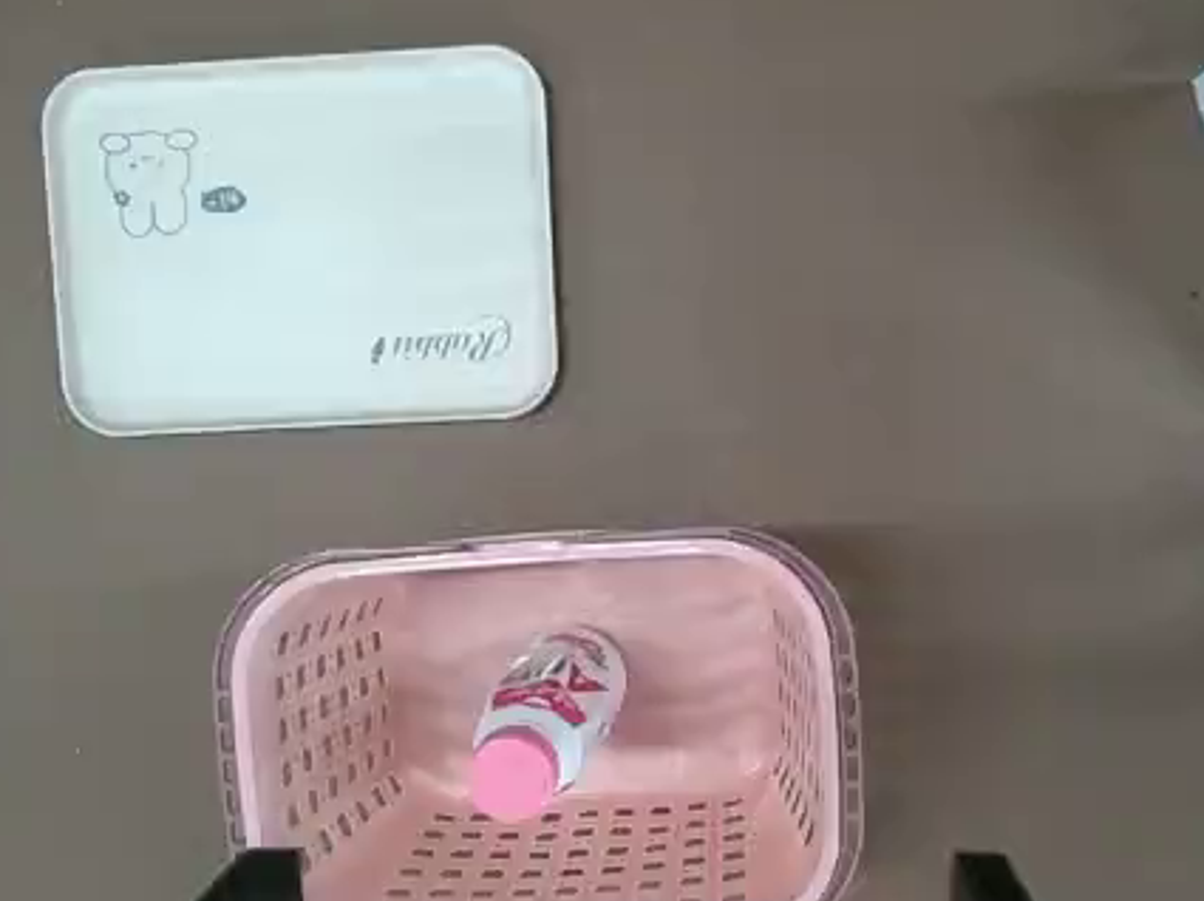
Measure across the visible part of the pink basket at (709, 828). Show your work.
True span ≈ 29.6 cm
Edge pixels: (223, 763), (857, 730)
Span in pixels = √((857 − 223)² + (763 − 730)²) = 635 px
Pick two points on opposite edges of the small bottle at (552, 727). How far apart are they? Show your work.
True span ≈ 5.2 cm
Edge pixels: (492, 697), (590, 746)
Span in pixels = √((590 − 492)² + (746 − 697)²) = 110 px
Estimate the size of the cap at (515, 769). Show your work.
True span ≈ 3.8 cm
Edge pixels: (515, 732), (515, 820)
Span in pixels = 820 − 732 = 88 px
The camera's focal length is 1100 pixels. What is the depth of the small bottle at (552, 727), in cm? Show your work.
Depth = focal length × true span ÷ span in pixels = 1100 × 5.2 ÷ 110 = 52.0 cm
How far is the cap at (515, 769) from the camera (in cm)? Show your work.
Depth = focal length × true span ÷ span in pixels = 1100 × 3.8 ÷ 88 = 47.5 cm
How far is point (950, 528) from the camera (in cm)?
66.9
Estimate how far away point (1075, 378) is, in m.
0.661
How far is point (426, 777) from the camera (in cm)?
68.2
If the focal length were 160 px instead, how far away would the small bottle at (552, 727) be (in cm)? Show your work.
Depth = focal length × true span ÷ span in pixels = 160 × 5.2 ÷ 110 = 7.6 cm
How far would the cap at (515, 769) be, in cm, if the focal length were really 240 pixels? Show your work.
Depth = focal length × true span ÷ span in pixels = 240 × 3.8 ÷ 88 = 10.4 cm
